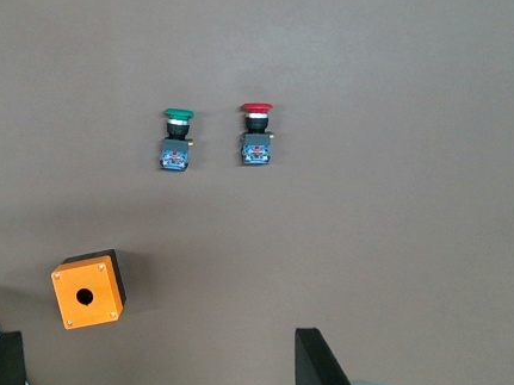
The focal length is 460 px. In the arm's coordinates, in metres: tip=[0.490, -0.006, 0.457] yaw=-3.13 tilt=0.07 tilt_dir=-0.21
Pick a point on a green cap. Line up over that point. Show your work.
Green cap: pixel (175, 113)
Where the gripper would land: (200, 179)
Gap right in the picture ≈ -0.030 m
Gap up in the picture ≈ 0.087 m
Picture right, in the arm's axes = (cos(yaw), sin(yaw)) = (cos(-3.13), sin(-3.13)) = (-1.000, -0.012)
Picture up, in the arm's axes = (-sin(yaw), cos(yaw)) = (0.012, -1.000)
Move = gap right * picture right + gap up * picture up = -0.030 * (-1.000, -0.012) + 0.087 * (0.012, -1.000) = (0.031, -0.087) m
Goal = tip + move = (0.490, -0.006) + (0.031, -0.087) = (0.521, -0.093) m
Length of the move = sqrt(0.031^2 + (-0.087)^2) = 0.092 m
Lined up already (within 0.02 m)? 0.092 >= 0.02, so no
